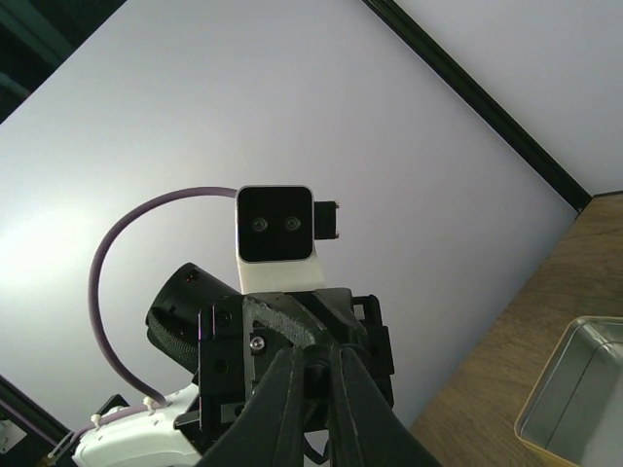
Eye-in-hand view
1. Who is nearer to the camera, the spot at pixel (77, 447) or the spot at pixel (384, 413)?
the spot at pixel (384, 413)
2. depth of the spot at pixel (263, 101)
about 73.7 cm
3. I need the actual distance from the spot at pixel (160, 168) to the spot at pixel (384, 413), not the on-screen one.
about 72.7 cm
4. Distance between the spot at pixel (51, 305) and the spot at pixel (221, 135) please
about 44.2 cm
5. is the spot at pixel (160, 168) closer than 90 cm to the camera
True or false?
true
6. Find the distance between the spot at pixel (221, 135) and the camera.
about 72.5 cm
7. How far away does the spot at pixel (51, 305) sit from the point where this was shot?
about 68.5 cm
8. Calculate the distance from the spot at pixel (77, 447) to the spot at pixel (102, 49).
about 66.0 cm
